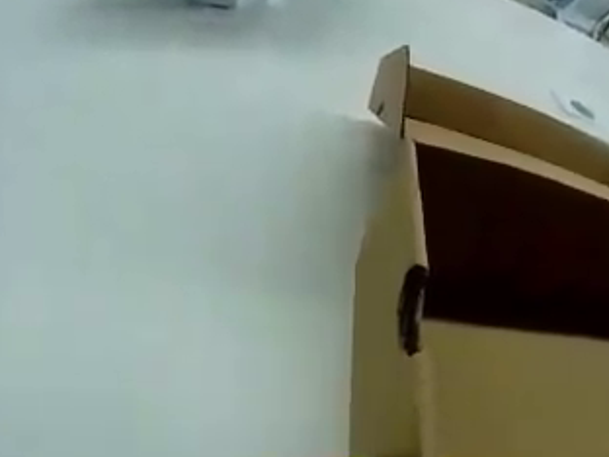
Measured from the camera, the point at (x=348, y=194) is 26.6 centimeters away.
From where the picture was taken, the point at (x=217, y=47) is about 38.0 centimeters away.
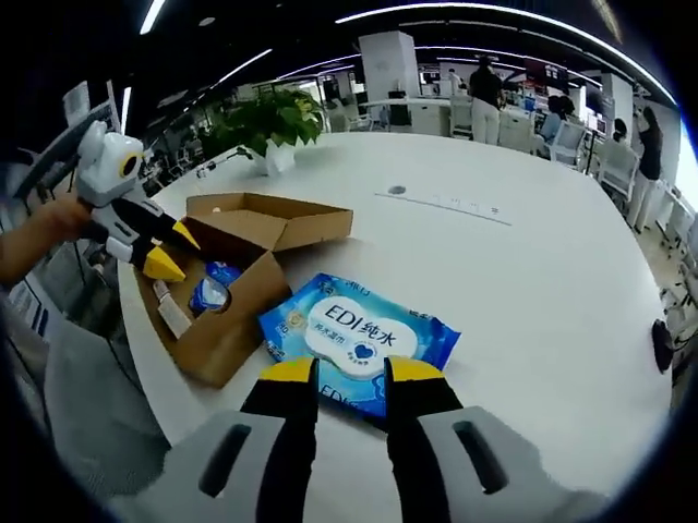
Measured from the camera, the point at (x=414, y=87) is 415.1 centimeters away.
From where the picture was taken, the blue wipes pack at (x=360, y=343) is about 19.2 centimeters away.
